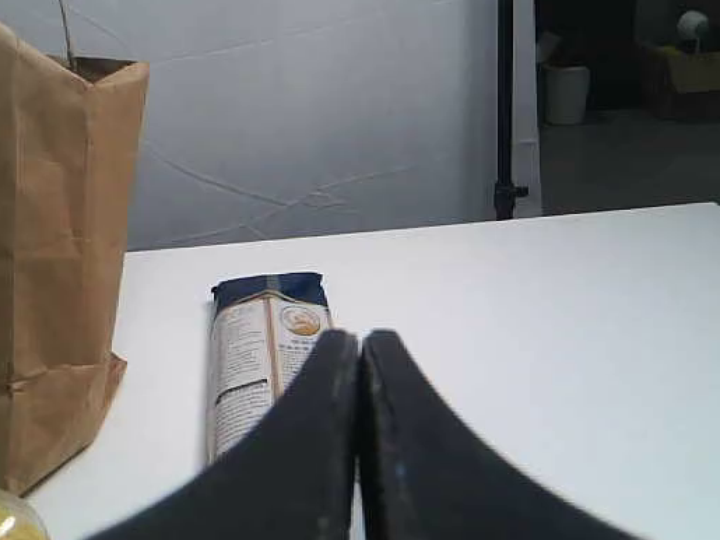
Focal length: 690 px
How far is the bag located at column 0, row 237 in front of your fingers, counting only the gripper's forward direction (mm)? 254 millimeters
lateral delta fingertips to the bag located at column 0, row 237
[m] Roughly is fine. 0.19 meters left
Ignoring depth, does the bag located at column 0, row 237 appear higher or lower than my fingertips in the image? higher
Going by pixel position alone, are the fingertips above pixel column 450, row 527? yes
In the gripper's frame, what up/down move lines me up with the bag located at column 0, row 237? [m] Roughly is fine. 0.07 meters down
